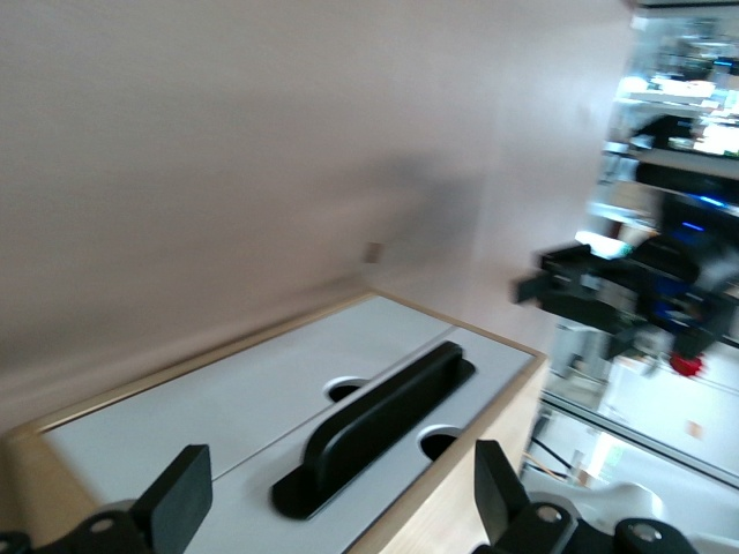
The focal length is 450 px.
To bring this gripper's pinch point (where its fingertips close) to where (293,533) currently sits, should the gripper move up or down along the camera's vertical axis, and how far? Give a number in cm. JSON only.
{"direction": "down", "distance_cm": 6.0}

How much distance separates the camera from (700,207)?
0.38 m

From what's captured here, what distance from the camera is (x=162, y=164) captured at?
0.28 meters

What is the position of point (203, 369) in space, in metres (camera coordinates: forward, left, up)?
(0.341, 0.129, -0.067)

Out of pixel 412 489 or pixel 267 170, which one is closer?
pixel 412 489

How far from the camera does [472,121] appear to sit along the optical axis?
0.60 metres

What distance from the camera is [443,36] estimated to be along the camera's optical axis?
0.49 m

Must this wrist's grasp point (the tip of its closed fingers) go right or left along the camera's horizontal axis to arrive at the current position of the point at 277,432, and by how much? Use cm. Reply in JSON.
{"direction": "left", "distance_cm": 5.0}

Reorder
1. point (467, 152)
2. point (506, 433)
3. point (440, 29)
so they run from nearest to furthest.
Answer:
point (506, 433) → point (440, 29) → point (467, 152)

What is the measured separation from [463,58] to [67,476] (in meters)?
0.55

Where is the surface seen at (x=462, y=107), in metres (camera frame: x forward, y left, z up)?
(0.565, -0.113, 0.221)

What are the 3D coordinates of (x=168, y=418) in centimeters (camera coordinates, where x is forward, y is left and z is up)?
(28.6, 13.2, -8.8)

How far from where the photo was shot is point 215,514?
223 mm

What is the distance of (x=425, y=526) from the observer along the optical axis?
251mm

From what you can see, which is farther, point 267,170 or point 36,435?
point 267,170

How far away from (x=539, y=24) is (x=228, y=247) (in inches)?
24.49

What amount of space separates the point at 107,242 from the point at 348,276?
0.813ft

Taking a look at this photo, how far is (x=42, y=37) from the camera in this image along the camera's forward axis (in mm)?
220

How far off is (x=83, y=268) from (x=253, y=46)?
186mm

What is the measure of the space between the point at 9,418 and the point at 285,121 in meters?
0.27

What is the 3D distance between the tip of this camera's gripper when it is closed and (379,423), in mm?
107

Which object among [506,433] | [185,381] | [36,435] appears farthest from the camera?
[506,433]

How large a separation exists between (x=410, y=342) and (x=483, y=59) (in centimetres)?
39.3

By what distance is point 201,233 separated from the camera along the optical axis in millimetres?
323

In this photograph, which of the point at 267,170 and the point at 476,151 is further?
the point at 476,151

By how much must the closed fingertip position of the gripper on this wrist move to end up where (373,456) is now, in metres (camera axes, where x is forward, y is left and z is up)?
(0.101, -0.011, -0.042)

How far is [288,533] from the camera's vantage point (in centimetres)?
21.6
